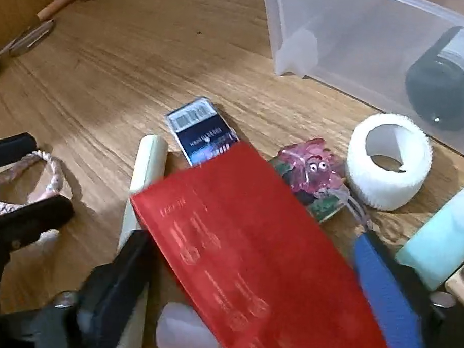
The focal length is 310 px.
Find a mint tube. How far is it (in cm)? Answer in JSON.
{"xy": [451, 235], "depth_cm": 10.9}
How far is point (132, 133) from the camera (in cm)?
18.1
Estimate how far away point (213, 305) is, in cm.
9.4
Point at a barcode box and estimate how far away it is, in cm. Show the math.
Position in the image: (202, 129)
Edges: (178, 142), (222, 118)
Size in pixels = √((222 - 178)² + (142 - 118)²) = 50 px
Actual size ≈ 2.7 cm
Distance from the camera = focal length × actual size / size in pixels = 310 × 2.7 / 50 = 16.7 cm
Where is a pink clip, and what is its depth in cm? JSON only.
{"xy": [309, 169], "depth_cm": 13.0}
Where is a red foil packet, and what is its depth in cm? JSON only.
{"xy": [258, 276], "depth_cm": 10.0}
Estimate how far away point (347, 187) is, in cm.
14.0
